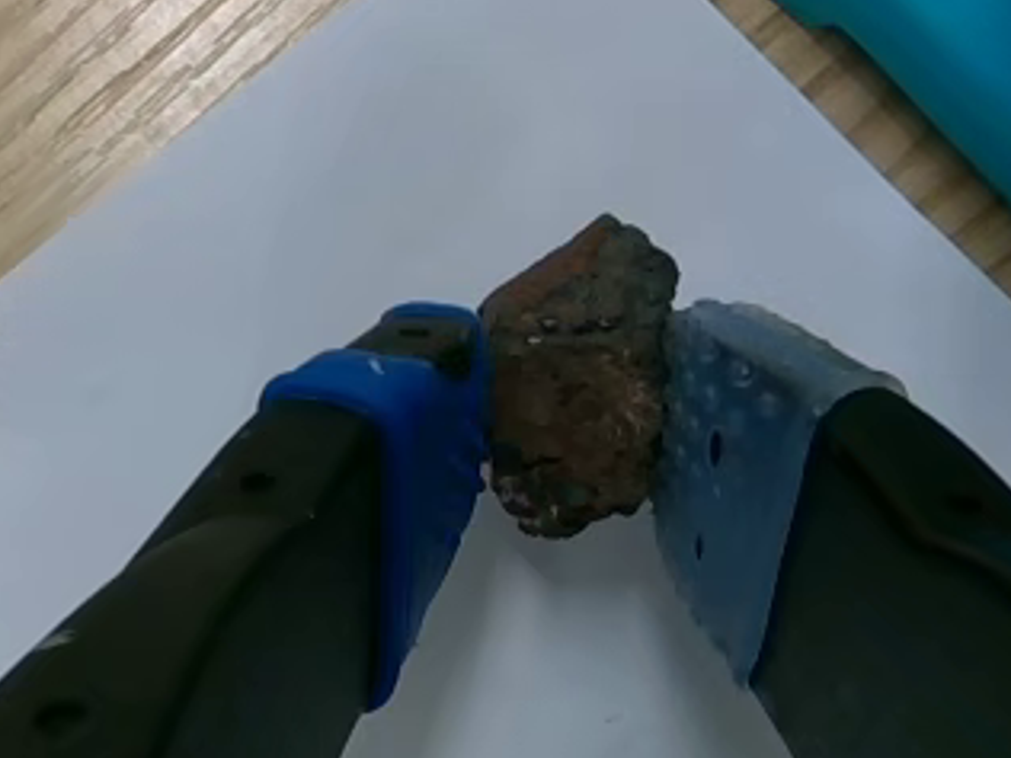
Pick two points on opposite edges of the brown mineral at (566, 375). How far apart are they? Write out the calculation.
True size ≈ 1.8 cm
Edge pixels: (491, 368), (663, 385)
Apparent size = √((663 - 491)² + (385 - 368)²) = 173 px
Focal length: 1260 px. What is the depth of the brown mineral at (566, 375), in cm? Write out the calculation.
Depth = focal length · true size / apparent size = 1260 · 1.8 / 173 = 13.1 cm
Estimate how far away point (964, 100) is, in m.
0.131
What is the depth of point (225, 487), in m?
0.102
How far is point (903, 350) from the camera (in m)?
0.135
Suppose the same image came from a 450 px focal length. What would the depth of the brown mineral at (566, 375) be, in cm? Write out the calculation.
Depth = focal length · true size / apparent size = 450 · 1.8 / 173 = 4.7 cm
